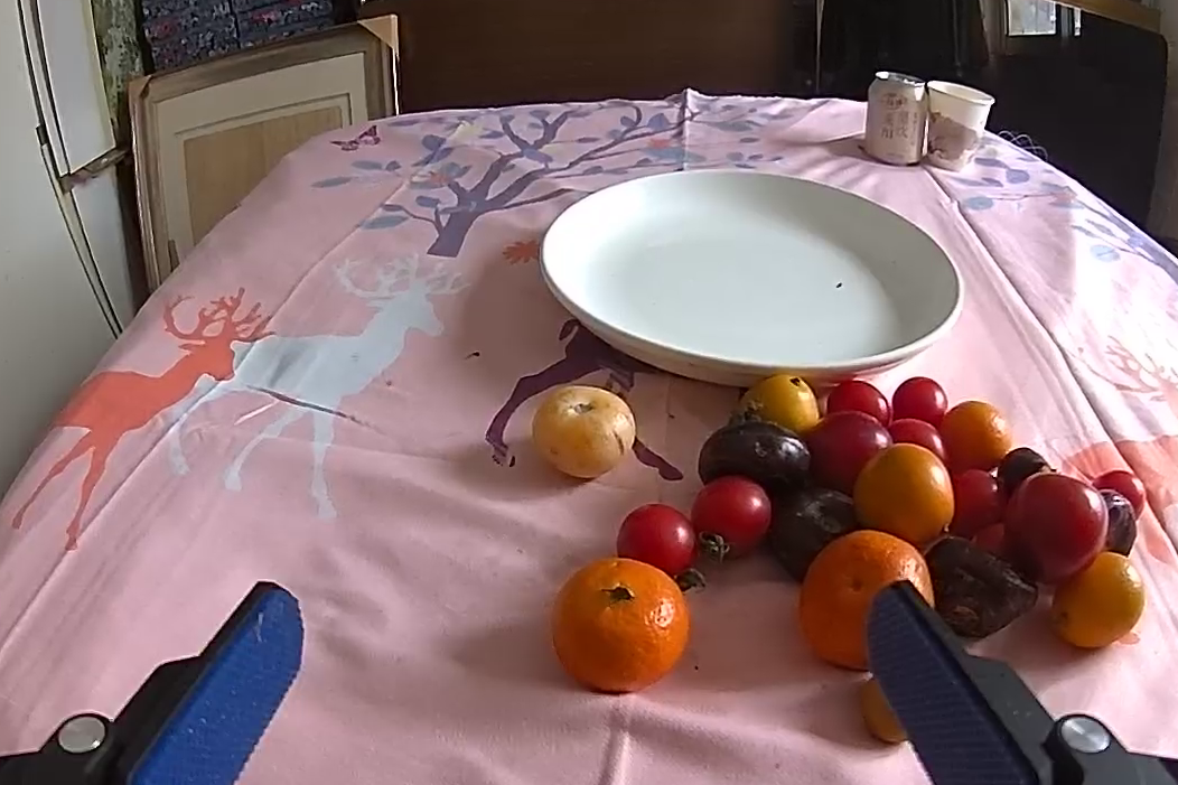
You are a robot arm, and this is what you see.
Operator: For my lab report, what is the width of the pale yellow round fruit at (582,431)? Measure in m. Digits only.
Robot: 0.044
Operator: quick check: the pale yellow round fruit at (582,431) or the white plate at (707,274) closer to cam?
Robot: pale yellow round fruit
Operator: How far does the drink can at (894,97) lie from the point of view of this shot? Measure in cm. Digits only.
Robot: 60.1
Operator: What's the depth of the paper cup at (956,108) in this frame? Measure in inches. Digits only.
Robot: 22.9
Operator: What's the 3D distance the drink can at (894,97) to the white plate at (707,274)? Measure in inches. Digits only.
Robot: 14.4
